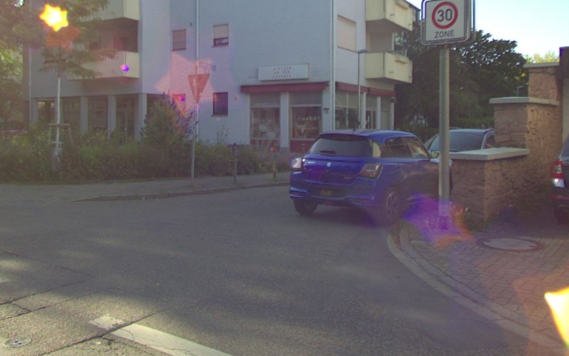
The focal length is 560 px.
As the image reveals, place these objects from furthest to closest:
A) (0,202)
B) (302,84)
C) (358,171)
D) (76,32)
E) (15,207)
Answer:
(302,84) → (76,32) → (0,202) → (15,207) → (358,171)

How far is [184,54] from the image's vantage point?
90.6ft

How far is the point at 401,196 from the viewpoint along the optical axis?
9247mm

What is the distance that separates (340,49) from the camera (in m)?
24.8

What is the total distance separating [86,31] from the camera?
16646 mm

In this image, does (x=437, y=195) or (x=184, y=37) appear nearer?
(x=437, y=195)

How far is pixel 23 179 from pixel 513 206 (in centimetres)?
1105

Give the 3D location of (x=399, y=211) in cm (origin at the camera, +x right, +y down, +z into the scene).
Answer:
(178, 49, 902)

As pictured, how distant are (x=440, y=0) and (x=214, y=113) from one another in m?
19.8

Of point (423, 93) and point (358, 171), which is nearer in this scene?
point (358, 171)

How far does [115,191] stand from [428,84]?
24.0m

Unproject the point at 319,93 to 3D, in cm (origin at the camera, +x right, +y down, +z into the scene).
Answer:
(151, -359, 2434)

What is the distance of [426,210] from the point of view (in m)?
9.06

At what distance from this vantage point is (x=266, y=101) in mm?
25649

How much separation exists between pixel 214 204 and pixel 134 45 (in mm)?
21179

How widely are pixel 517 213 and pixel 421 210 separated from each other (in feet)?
4.78

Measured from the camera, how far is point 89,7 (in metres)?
15.1

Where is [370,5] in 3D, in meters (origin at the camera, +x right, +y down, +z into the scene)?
(4.20, -8.15, 26.93)

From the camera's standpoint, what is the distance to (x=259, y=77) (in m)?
25.6

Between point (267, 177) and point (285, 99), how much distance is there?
1014cm

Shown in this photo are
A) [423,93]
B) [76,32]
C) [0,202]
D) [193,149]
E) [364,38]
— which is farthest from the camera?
[423,93]

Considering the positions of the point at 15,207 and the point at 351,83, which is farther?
the point at 351,83

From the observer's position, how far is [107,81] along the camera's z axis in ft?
90.7
